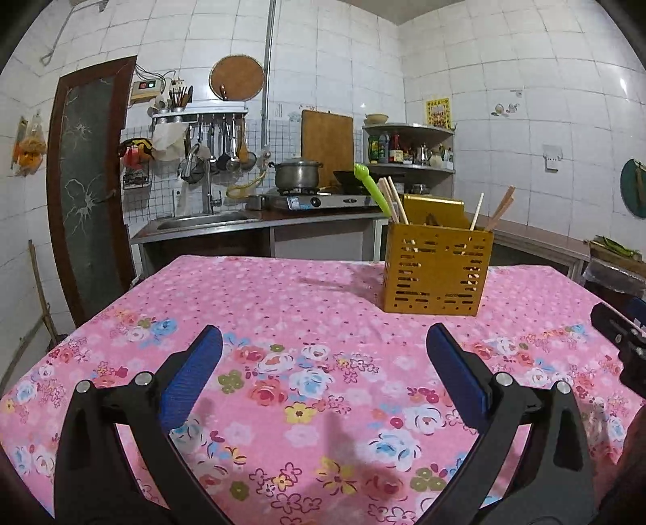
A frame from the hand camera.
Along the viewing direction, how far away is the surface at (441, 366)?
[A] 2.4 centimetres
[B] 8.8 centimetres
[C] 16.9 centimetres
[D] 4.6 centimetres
B
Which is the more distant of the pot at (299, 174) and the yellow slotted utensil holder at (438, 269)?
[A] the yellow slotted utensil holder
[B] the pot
B
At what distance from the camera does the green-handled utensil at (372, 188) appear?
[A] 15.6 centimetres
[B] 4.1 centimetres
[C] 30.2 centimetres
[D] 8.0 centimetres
C
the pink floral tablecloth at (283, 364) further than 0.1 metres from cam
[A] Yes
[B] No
A
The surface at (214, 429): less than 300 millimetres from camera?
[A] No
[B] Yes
B
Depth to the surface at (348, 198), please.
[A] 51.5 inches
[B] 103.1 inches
A
